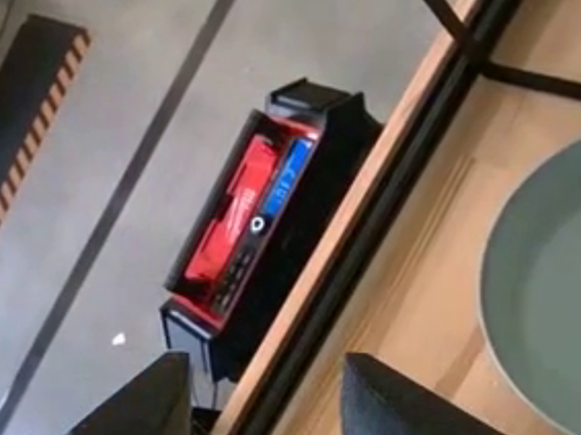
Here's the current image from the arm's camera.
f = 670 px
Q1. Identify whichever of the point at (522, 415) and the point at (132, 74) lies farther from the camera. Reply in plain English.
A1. The more distant is the point at (132, 74).

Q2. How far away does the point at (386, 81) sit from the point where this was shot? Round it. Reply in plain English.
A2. About 1.6 m.

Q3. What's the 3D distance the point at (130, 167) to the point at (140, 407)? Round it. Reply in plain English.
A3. Looks like 2.0 m.

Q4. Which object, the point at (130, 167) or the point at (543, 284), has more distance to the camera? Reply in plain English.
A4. The farther one is the point at (130, 167).

